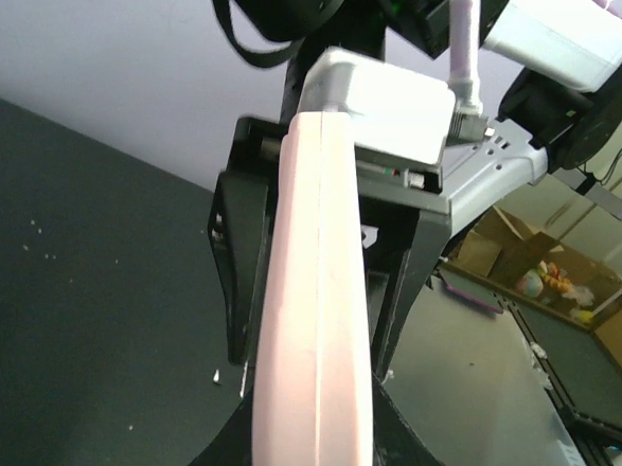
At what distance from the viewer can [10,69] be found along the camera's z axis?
2.066ft

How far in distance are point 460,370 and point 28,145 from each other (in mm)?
693

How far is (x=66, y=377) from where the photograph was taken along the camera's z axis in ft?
1.127

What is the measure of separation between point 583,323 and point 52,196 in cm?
425.5

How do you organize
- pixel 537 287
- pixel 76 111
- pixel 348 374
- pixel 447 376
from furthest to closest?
pixel 537 287, pixel 76 111, pixel 447 376, pixel 348 374

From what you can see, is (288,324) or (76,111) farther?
(76,111)

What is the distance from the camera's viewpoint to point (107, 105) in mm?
663

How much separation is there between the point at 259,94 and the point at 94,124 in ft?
0.895

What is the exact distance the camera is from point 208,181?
74.0cm

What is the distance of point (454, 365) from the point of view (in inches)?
25.37

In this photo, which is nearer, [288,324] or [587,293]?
[288,324]

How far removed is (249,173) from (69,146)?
1.704ft

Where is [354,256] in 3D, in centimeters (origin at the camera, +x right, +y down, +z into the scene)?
(0.8, 0.5, 7.9)

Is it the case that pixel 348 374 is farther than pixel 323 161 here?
No

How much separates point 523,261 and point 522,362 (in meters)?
2.900

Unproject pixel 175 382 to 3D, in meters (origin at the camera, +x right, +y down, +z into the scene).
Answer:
(-0.129, 0.142, 0.390)

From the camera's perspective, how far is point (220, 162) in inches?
28.40

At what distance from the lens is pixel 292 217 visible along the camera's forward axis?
0.085 metres

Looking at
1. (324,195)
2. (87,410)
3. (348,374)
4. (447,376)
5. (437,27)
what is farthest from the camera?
(447,376)

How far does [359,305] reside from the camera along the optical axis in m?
0.072

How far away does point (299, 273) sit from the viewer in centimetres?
7.6

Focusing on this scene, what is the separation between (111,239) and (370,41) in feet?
1.288

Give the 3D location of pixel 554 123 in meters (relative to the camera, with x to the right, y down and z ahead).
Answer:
(0.230, -0.104, 0.389)
